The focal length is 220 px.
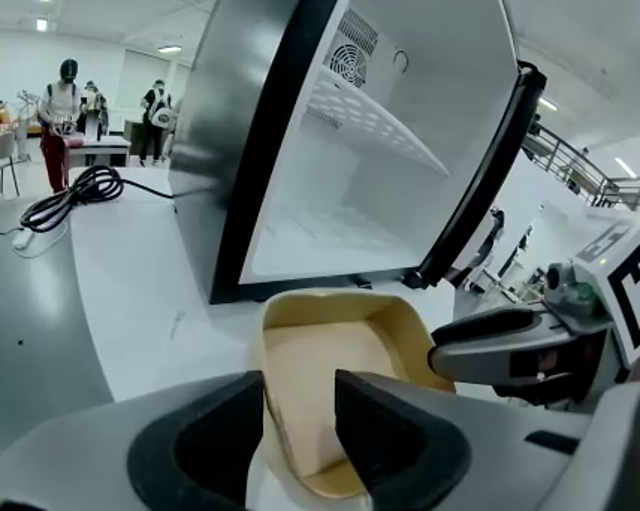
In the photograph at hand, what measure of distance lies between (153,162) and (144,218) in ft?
14.418

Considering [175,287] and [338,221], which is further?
[338,221]

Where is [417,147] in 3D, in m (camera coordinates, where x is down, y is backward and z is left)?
(-0.145, -0.279, -0.133)

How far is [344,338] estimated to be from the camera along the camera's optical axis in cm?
15.9

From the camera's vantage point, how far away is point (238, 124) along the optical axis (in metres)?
0.128

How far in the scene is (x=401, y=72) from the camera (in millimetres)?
385

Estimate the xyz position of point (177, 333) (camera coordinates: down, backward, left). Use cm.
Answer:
(6.7, -16.2, 11.9)

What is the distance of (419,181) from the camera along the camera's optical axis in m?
0.425

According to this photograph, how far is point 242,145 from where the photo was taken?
123mm

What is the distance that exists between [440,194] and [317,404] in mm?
416

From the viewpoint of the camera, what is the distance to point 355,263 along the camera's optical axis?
0.979 feet

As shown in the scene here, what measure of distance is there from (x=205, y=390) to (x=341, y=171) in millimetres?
455

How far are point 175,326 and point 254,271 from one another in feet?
0.282

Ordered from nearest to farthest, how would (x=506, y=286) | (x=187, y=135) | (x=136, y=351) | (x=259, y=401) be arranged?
(x=259, y=401) → (x=136, y=351) → (x=187, y=135) → (x=506, y=286)

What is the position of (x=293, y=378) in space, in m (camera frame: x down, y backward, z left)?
(0.075, -0.126, 0.015)

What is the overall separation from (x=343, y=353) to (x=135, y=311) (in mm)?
179

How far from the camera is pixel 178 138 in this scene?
0.290 metres

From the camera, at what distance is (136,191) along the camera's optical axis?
12.08 inches

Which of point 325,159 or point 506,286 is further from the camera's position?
point 506,286

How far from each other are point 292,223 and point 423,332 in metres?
0.217

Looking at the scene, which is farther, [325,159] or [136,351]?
[325,159]

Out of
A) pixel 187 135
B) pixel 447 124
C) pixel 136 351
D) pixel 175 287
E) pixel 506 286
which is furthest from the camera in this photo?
pixel 506 286

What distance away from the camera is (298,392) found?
0.123 meters
